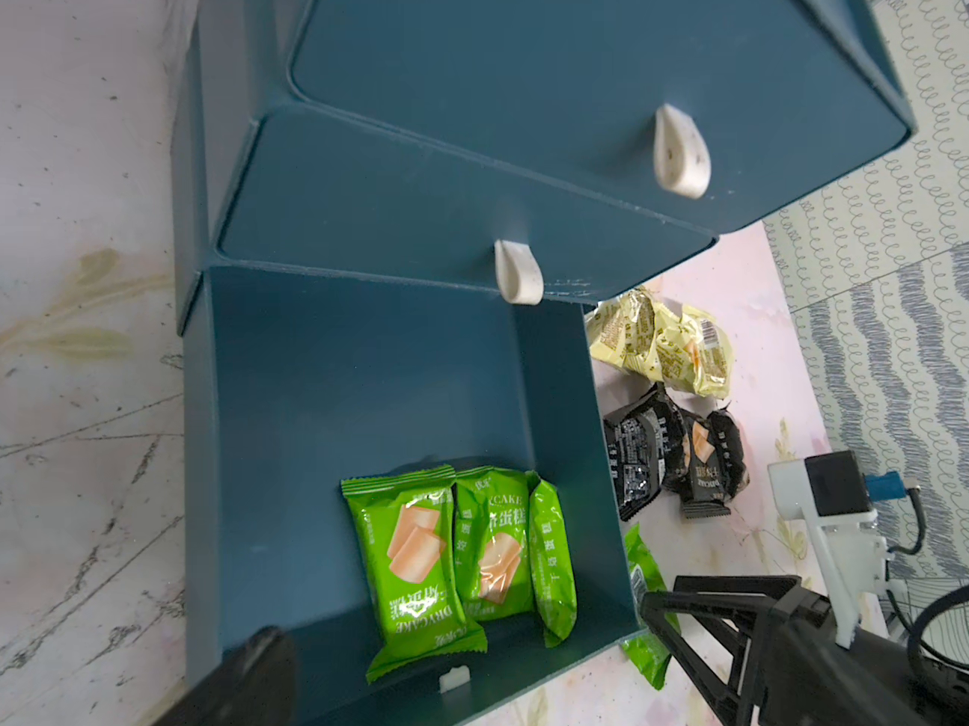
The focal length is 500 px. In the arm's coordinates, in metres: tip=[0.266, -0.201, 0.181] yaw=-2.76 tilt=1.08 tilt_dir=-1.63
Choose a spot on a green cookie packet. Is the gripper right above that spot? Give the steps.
Green cookie packet: at (402, 509)
Where the gripper would land: (294, 642)
Offset right in the picture: about 0.033 m
Offset up in the picture: about 0.053 m
Picture right, in the arm's axes = (cos(yaw), sin(yaw)) = (cos(-2.76), sin(-2.76)) = (-0.928, -0.372)
Picture up, in the arm's axes = (-sin(yaw), cos(yaw)) = (0.372, -0.928)
Move = offset right * picture right + offset up * picture up = 0.033 * (-0.928, -0.372) + 0.053 * (0.372, -0.928) = (-0.011, -0.061) m
New position = tip + move = (0.266, -0.201) + (-0.011, -0.061) = (0.255, -0.262) m
Length of the move = sqrt((-0.011)^2 + (-0.061)^2) = 0.062 m
Lined up (within 0.02 m)? 0.062 >= 0.02, so no
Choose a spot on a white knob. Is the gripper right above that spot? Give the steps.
White knob: at (681, 151)
Where the gripper would land: (294, 642)
Offset right in the picture: about 0.022 m
Offset up in the picture: about 0.109 m
Picture right, in the arm's axes = (cos(yaw), sin(yaw)) = (cos(-2.76), sin(-2.76)) = (-0.928, -0.372)
Picture up, in the arm's axes = (-sin(yaw), cos(yaw)) = (0.372, -0.928)
Move = offset right * picture right + offset up * picture up = 0.022 * (-0.928, -0.372) + 0.109 * (0.372, -0.928) = (0.020, -0.109) m
New position = tip + move = (0.266, -0.201) + (0.020, -0.109) = (0.286, -0.310) m
Length of the move = sqrt(0.020^2 + (-0.109)^2) = 0.111 m
Lined up (within 0.02 m)? 0.111 >= 0.02, so no
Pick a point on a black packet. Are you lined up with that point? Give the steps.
Black packet: at (646, 425)
Where the gripper would land: (294, 642)
Offset right in the picture: about 0.192 m
Offset up in the picture: about 0.121 m
Picture right, in the arm's axes = (cos(yaw), sin(yaw)) = (cos(-2.76), sin(-2.76)) = (-0.928, -0.372)
Picture up, in the arm's axes = (-sin(yaw), cos(yaw)) = (0.372, -0.928)
Move = offset right * picture right + offset up * picture up = 0.192 * (-0.928, -0.372) + 0.121 * (0.372, -0.928) = (-0.133, -0.184) m
New position = tip + move = (0.266, -0.201) + (-0.133, -0.184) = (0.133, -0.385) m
Length of the move = sqrt((-0.133)^2 + (-0.184)^2) = 0.227 m
Lined up (within 0.02 m)? 0.227 >= 0.02, so no
